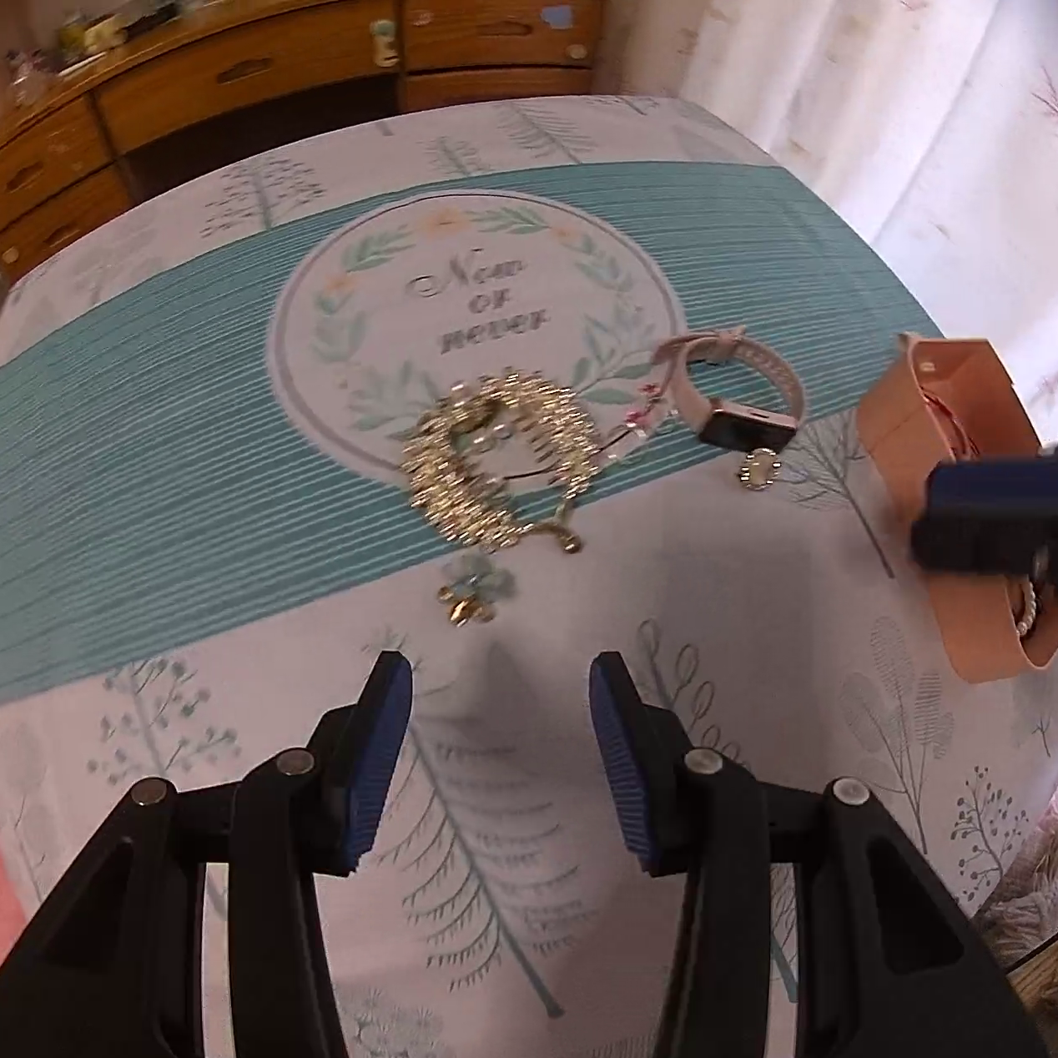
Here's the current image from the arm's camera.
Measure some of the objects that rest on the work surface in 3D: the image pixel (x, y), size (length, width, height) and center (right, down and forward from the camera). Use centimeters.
- pink smartwatch: [761, 435]; [7.5, 6.6, 2.4]; [8.6, -6.0, 21.0] cm

